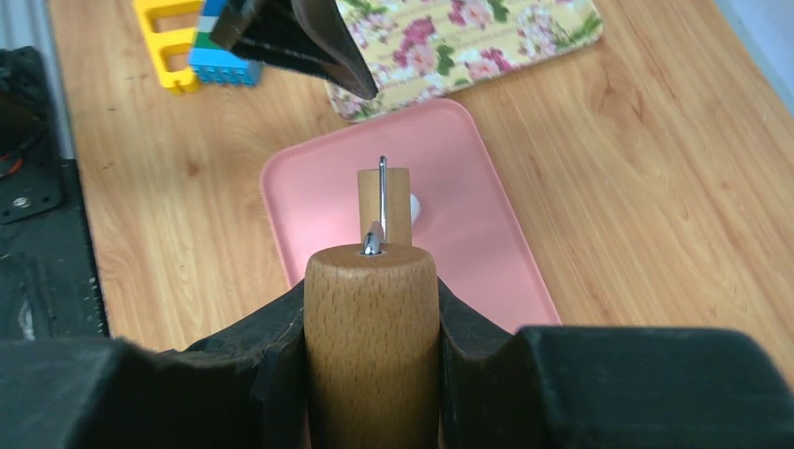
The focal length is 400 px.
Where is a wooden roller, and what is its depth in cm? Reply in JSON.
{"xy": [371, 294], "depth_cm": 8.6}
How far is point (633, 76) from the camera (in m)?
0.418
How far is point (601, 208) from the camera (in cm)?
38.7
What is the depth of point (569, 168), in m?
0.398
